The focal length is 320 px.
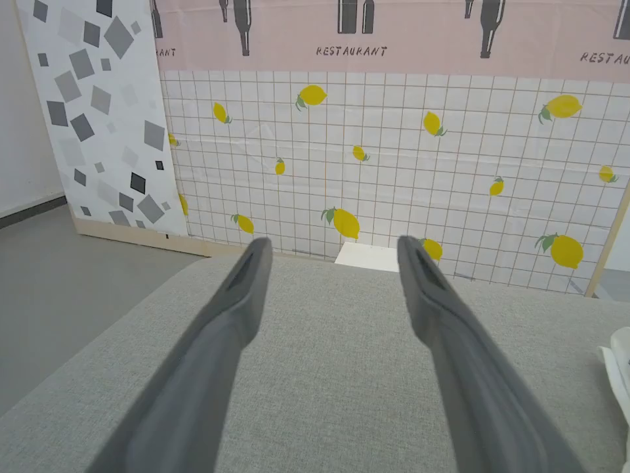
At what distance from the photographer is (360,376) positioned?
0.276 meters

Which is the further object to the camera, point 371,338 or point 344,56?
point 344,56

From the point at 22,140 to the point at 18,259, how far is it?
0.600m

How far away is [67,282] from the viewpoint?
1105 millimetres

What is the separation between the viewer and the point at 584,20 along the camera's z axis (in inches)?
24.63

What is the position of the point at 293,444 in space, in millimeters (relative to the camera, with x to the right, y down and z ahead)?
(-15, 144, 226)

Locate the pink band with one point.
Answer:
(429, 33)

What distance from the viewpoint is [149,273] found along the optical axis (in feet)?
3.748

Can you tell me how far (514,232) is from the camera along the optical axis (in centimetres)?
84.9

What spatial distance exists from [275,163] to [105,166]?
66.8 cm

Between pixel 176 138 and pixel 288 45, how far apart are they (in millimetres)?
467

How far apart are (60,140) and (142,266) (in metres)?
0.549

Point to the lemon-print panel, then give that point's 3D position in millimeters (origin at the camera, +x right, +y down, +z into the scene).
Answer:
(401, 165), at (232, -194, 863)

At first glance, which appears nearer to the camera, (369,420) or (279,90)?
(369,420)

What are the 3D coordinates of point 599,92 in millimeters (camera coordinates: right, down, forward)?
(629, -318, 669)

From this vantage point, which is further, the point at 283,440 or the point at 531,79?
the point at 531,79

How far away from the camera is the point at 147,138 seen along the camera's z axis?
1.053m

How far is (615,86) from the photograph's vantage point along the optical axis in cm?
65.6

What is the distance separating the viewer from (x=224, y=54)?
0.868 meters
